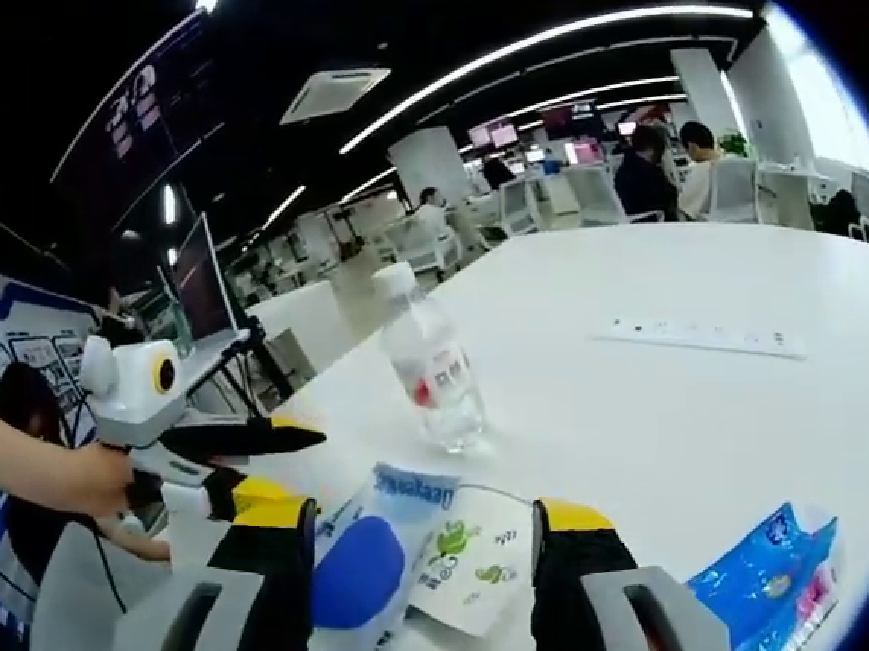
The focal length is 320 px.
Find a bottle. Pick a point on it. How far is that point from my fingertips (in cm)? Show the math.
Where the fingertips would meet: at (445, 492), depth ≈ 12.8 cm
Bottle: at (420, 341), depth ≈ 23.7 cm
Ahead = object depth - fingertip depth = 23.7 - 12.8 = 10.9 cm
Right of the fingertips ≈ -1.0 cm
Down from the fingertips ≈ -7.0 cm
Total distance = sqrt(ahead^2 + right^2 + down^2) = sqrt(10.9^2 + (-1.0)^2 + (-7.0)^2) = 13.0 cm
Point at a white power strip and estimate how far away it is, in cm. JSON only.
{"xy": [642, 332], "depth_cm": 32.0}
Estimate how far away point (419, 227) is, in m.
2.656
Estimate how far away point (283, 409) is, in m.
0.540
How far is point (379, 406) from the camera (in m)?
0.422
